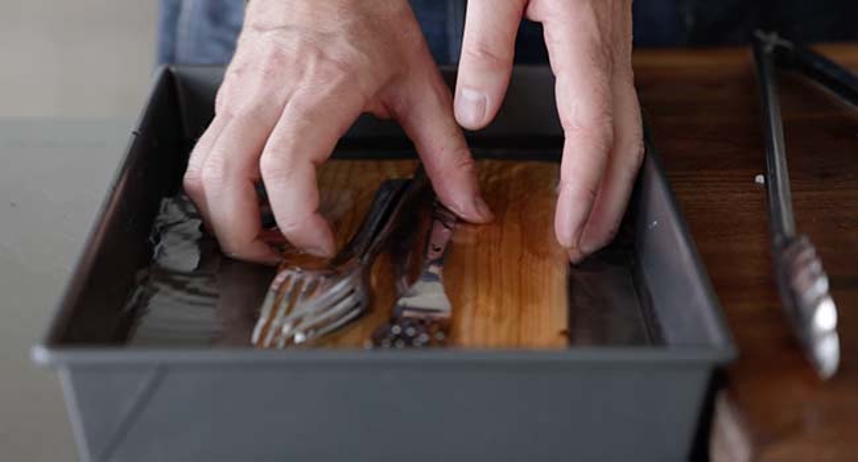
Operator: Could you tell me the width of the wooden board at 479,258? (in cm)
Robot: approx. 11.2 cm
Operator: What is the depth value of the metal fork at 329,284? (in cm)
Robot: approx. 66.6 cm
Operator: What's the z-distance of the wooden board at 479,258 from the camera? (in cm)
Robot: approx. 69.0 cm
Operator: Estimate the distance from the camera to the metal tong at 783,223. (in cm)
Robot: approx. 64.5 cm
